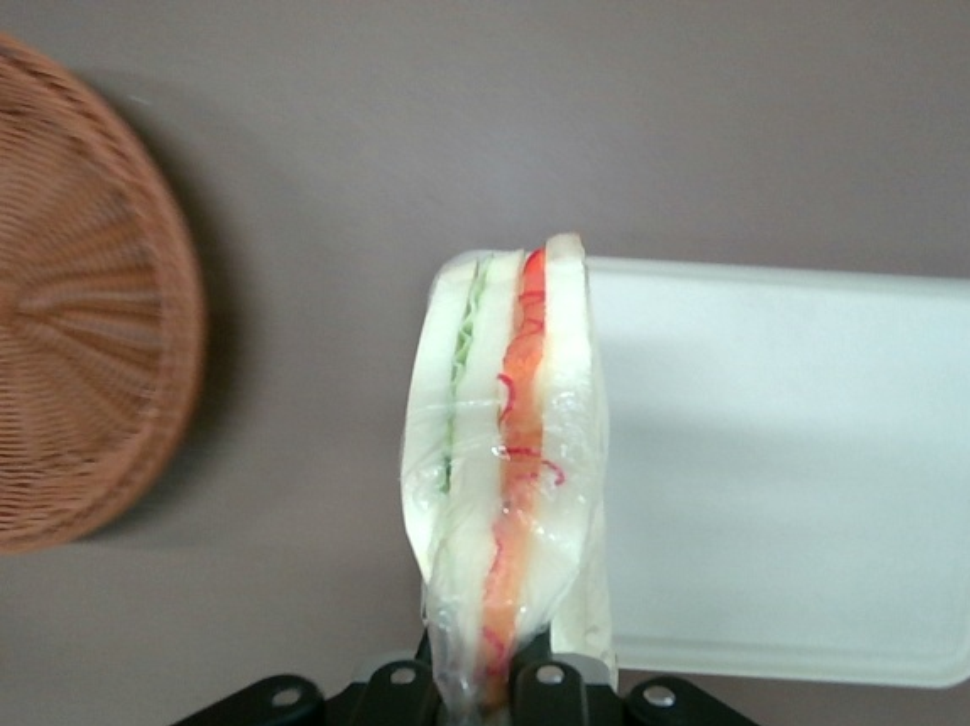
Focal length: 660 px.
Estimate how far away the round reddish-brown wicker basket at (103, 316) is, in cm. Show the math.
True size ≈ 22.8 cm
Edges: (103, 103), (103, 524)
Size in the image = 524 - 103 = 421 px
Depth = focal length * true size / size in the image = 660 * 22.8 / 421 = 35.7 cm
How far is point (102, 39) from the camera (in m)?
0.377
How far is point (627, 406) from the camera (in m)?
0.410
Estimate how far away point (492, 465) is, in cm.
14.3
